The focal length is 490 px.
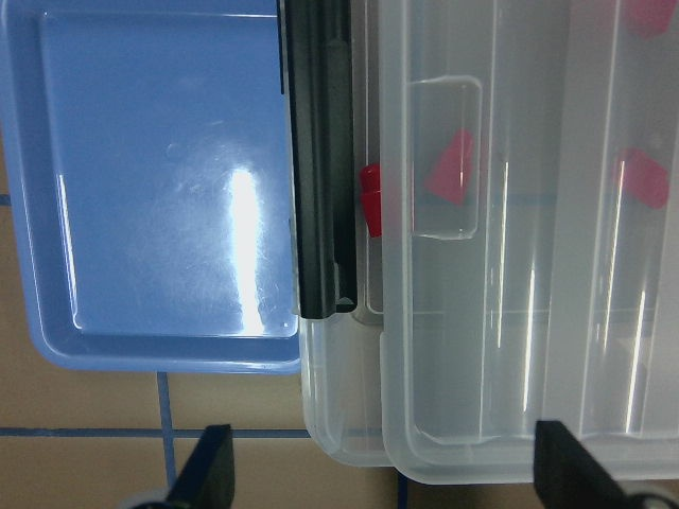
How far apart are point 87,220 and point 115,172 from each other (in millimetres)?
52

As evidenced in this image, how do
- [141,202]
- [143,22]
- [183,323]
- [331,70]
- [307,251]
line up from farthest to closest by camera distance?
[183,323]
[141,202]
[143,22]
[307,251]
[331,70]

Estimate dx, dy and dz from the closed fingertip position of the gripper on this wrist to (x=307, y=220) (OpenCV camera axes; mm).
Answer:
(-32, -77, 107)

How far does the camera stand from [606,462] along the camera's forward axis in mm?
354

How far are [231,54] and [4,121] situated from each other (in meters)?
0.19

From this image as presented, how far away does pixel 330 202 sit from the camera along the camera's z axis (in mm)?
265

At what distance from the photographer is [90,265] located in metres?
0.45

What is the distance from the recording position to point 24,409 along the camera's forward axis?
0.49 meters

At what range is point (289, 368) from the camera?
45.2 centimetres

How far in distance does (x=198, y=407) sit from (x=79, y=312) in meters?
0.15

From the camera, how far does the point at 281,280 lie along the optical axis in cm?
45.5

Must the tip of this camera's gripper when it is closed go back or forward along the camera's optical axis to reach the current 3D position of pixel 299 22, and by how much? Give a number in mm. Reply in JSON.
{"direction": "forward", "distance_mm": 81}

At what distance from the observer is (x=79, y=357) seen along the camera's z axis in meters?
0.45

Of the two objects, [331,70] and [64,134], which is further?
[64,134]

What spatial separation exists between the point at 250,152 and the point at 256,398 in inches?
9.39

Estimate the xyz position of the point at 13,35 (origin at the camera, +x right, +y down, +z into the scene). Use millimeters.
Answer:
(-259, -174, 384)

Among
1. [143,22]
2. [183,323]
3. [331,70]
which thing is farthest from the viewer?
[183,323]

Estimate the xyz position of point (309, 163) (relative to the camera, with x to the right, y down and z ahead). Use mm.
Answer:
(-17, -49, 259)

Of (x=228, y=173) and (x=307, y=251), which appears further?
(x=228, y=173)

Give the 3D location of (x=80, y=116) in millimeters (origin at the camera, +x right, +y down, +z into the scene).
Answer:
(-224, -120, 419)

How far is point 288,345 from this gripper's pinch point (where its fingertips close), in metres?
0.31

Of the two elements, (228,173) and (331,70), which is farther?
(228,173)

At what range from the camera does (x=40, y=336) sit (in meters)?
0.44

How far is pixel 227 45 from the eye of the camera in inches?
15.91

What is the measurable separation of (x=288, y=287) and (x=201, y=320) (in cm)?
8.9

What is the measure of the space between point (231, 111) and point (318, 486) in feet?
1.25

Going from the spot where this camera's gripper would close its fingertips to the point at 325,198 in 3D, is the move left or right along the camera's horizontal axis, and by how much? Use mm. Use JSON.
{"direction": "left", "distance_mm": 22}
